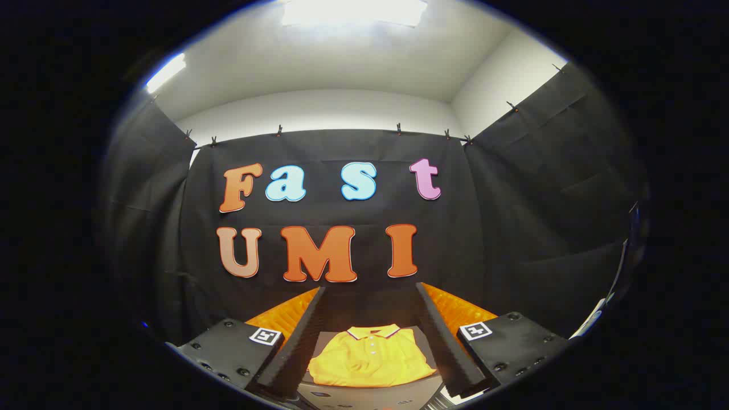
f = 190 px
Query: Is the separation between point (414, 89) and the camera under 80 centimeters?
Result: No.
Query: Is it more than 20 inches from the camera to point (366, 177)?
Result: Yes.
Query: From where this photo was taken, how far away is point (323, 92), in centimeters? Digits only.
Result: 174.4
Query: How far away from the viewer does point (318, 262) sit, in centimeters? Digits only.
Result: 82.5
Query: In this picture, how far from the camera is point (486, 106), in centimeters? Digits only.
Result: 126.9
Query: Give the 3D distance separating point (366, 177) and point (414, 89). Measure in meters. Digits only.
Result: 1.827
